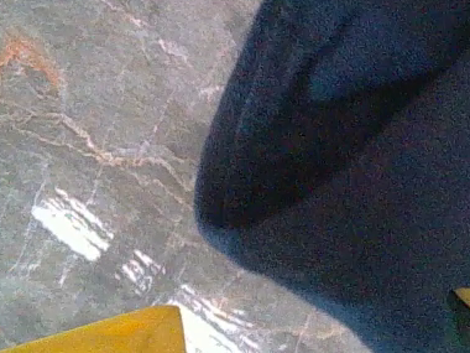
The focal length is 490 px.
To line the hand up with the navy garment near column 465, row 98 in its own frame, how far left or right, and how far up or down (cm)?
4 centimetres right and 3 centimetres up
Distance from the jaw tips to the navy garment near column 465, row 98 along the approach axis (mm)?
Approximately 46 millimetres
